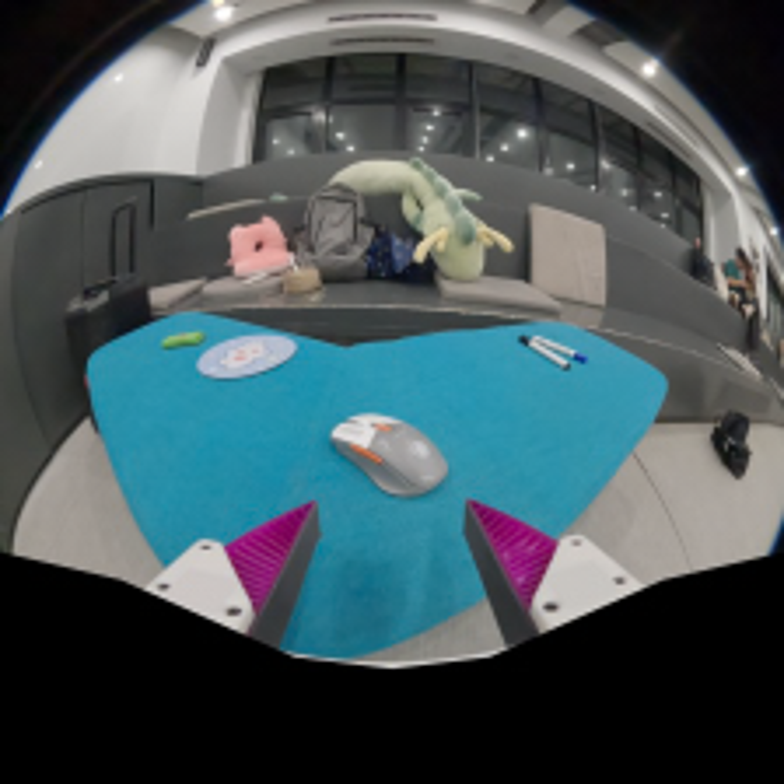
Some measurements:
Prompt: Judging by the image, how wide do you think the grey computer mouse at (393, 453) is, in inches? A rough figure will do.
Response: About 2 inches across.

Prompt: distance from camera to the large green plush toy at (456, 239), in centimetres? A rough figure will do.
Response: Its depth is about 101 centimetres.

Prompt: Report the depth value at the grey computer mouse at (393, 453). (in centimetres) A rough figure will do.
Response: 27 centimetres from the camera.

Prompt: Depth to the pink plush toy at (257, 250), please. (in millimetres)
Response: It's about 1259 millimetres away.

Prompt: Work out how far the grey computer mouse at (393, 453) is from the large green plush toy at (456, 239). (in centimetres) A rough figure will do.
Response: They're about 98 centimetres apart.

